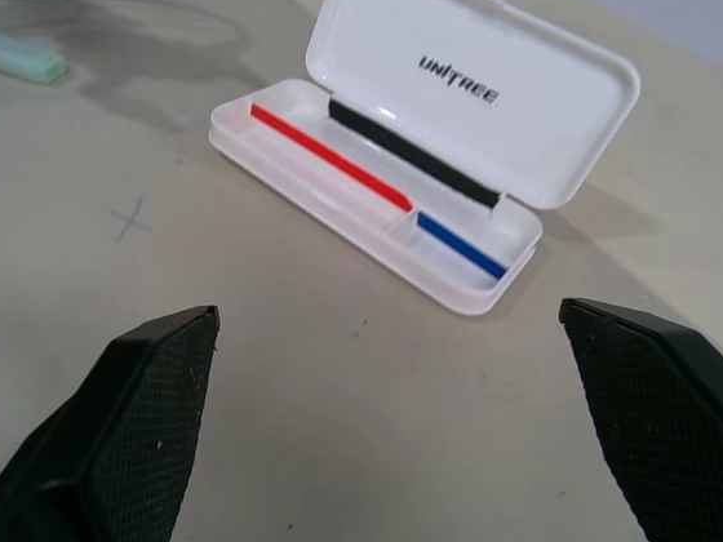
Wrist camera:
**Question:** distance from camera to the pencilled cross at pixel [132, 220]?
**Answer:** 0.253 metres

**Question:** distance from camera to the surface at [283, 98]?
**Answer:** 0.341 metres

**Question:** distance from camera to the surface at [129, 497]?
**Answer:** 0.063 metres

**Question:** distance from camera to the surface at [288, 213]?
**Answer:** 0.279 metres

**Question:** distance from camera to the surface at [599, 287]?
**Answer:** 0.283 metres

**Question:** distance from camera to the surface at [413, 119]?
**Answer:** 0.330 metres

